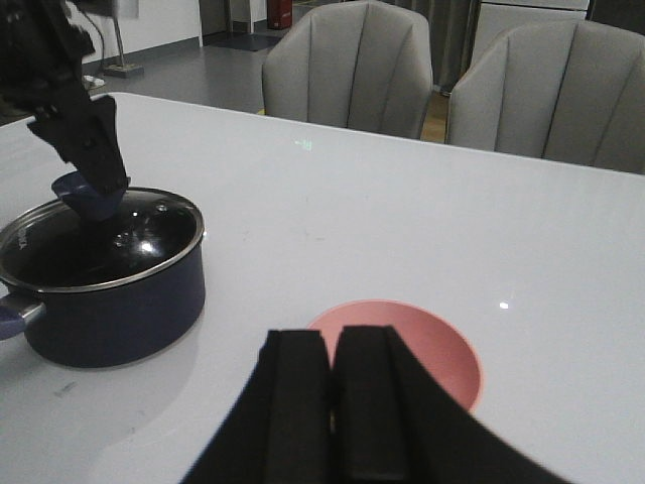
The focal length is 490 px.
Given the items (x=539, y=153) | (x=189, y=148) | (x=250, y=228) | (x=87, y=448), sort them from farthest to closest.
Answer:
(x=539, y=153) > (x=189, y=148) > (x=250, y=228) > (x=87, y=448)

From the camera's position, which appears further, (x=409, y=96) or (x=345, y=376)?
(x=409, y=96)

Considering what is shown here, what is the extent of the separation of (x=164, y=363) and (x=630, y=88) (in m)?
1.046

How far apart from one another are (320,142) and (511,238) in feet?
1.286

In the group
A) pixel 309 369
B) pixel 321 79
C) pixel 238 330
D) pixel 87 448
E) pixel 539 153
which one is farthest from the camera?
pixel 321 79

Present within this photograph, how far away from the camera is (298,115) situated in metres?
1.338

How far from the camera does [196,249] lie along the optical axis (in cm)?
42.1

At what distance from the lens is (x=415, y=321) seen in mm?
398

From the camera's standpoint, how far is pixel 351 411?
0.085 metres

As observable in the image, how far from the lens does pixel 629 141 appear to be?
3.337 ft

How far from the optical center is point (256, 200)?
0.682 meters

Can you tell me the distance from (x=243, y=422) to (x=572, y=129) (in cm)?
119.8

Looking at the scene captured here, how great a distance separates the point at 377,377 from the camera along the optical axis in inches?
3.71

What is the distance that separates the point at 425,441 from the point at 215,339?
400mm

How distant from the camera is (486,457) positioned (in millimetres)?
68

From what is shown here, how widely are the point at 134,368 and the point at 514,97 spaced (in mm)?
1016

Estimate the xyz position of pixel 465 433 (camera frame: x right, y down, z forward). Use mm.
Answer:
(20, 30, 73)

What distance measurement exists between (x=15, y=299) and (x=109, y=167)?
11.7 centimetres

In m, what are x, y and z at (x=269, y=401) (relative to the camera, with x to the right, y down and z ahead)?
(-0.010, 0.029, 0.084)

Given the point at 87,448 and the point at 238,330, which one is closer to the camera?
the point at 87,448

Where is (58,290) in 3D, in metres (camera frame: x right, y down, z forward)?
(-0.194, 0.043, 0.360)

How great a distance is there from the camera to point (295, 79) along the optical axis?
1304 mm
